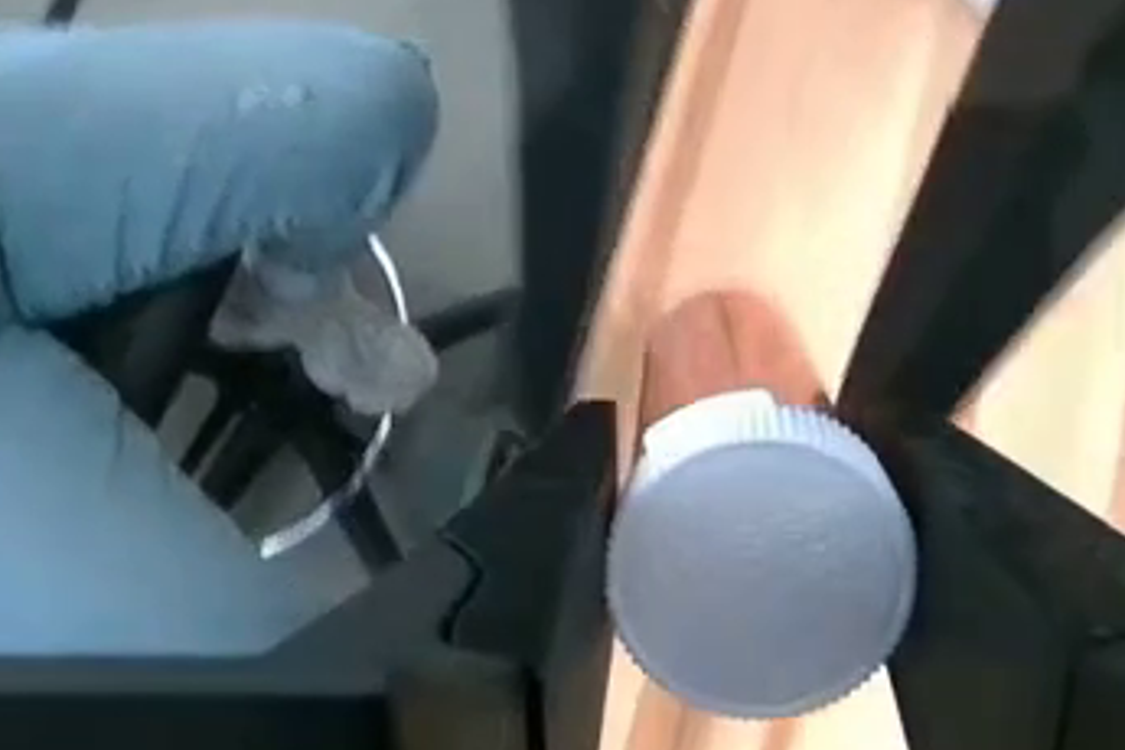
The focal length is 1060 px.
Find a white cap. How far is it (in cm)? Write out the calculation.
Pixel: (758, 533)
Opposite edges: (761, 392), (761, 715)
Apparent size = 715 − 392 = 323 px
Real size ≈ 2.8 cm
Depth = focal length × real size ÷ apparent size = 1060 × 2.8 ÷ 323 = 9.2 cm
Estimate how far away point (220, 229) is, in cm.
76.3
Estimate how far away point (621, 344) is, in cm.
39.8
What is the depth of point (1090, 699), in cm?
6.2
